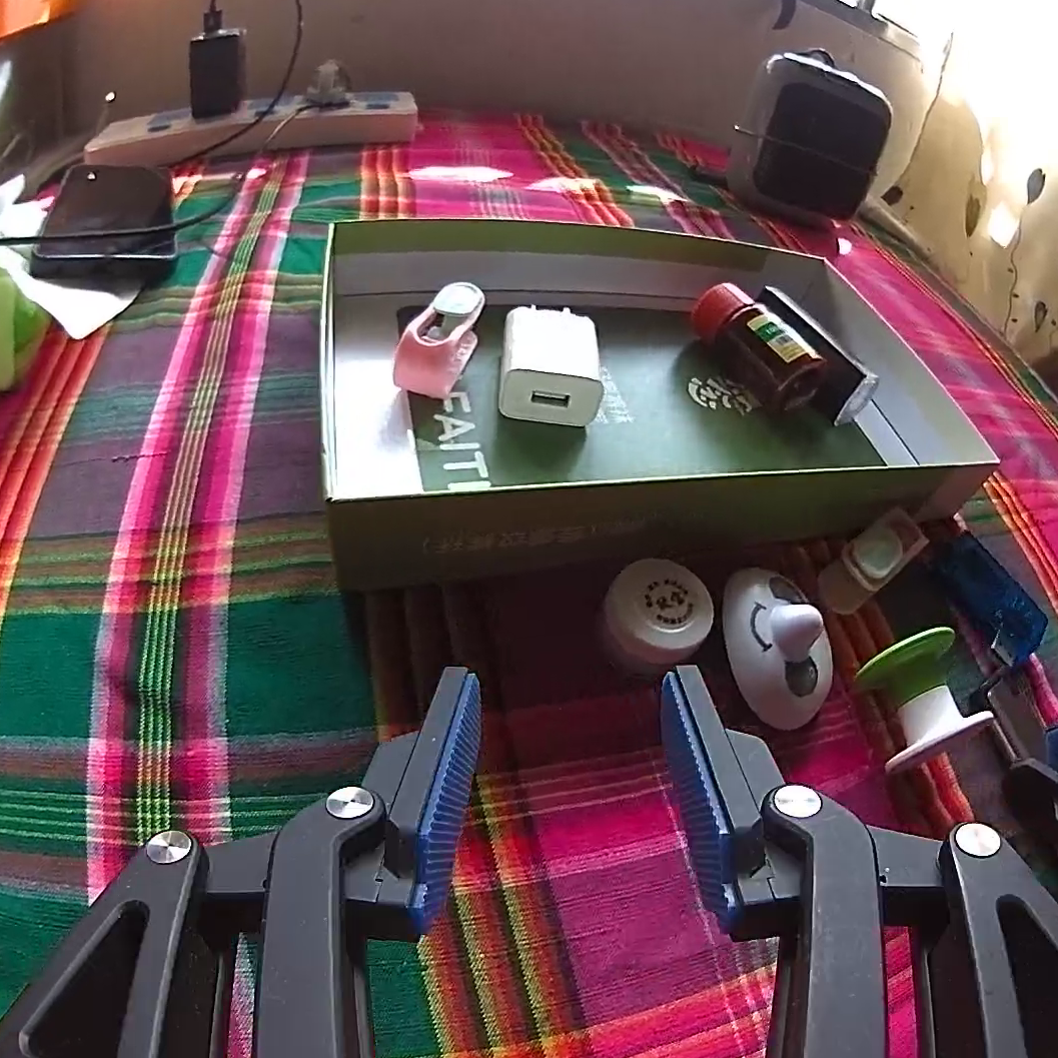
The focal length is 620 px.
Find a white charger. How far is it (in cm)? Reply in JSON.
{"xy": [554, 352], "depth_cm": 19.6}
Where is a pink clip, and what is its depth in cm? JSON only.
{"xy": [436, 348], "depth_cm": 18.5}
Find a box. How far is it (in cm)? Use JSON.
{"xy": [570, 506], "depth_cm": 14.5}
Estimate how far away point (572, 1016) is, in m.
0.10
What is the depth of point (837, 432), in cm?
23.9
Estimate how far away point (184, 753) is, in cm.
11.6
